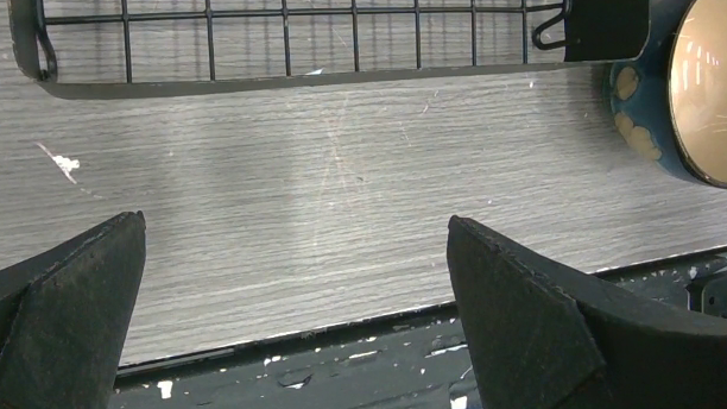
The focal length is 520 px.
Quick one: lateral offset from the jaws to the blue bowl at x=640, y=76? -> right by 193 mm
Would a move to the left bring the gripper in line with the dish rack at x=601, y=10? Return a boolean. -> false
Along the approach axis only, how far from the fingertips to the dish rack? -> 161 mm
